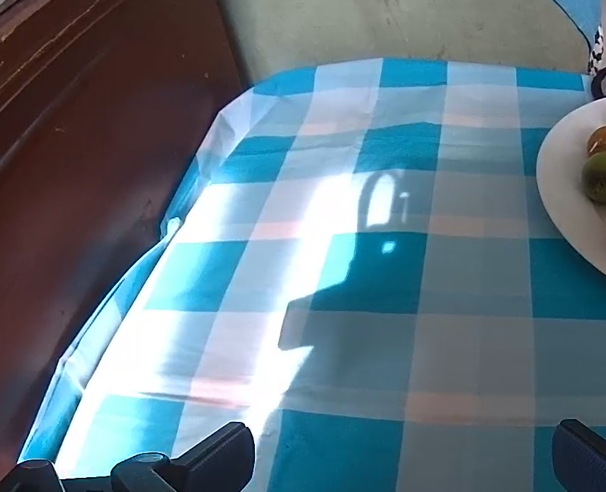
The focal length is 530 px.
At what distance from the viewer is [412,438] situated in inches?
8.24

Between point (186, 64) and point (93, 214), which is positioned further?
point (186, 64)

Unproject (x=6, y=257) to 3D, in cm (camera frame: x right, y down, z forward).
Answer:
(-15.1, 0.2, 23.8)

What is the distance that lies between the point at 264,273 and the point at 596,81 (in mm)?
298

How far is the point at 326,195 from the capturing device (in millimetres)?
339

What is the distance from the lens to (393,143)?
14.18 inches

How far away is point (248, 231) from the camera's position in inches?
13.16

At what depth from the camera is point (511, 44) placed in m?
0.39

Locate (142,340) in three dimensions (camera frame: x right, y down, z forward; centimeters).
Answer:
(-9.4, 5.2, 29.3)

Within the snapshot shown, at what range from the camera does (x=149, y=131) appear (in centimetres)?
35.3

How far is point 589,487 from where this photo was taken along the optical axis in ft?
0.31

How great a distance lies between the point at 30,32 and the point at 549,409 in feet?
0.98

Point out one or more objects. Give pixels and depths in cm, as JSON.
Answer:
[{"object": "checked tablecloth", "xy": [438, 309], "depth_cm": 25.2}]

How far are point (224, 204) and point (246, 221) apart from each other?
0.098 ft

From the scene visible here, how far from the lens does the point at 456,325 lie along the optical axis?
0.795ft

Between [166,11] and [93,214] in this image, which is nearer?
[93,214]

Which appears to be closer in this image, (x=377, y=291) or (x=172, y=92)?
(x=377, y=291)

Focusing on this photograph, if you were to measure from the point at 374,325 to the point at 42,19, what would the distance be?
0.758 feet
